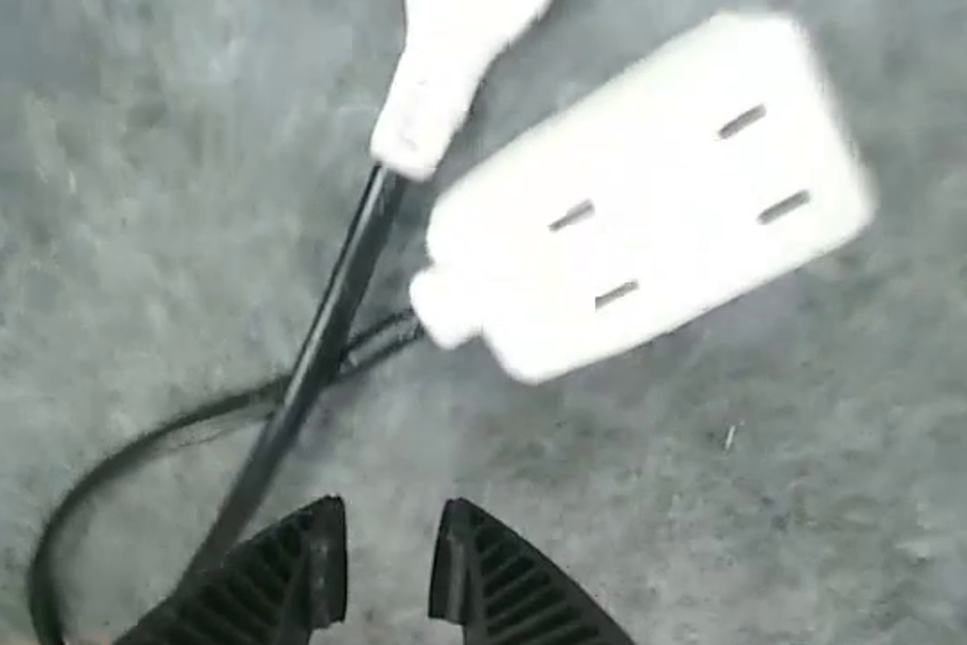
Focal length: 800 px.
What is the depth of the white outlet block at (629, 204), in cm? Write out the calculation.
Physical size ~ 5.7 cm
Edges: (417, 311), (834, 103)
Size in pixels = sqrt((834 - 417)**2 + (311 - 103)**2) = 466 px
Distance = focal length * physical size / size in pixels = 800 * 5.7 / 466 = 9.8 cm
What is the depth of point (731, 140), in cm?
9.4
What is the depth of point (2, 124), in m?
0.117
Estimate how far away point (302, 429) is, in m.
0.141
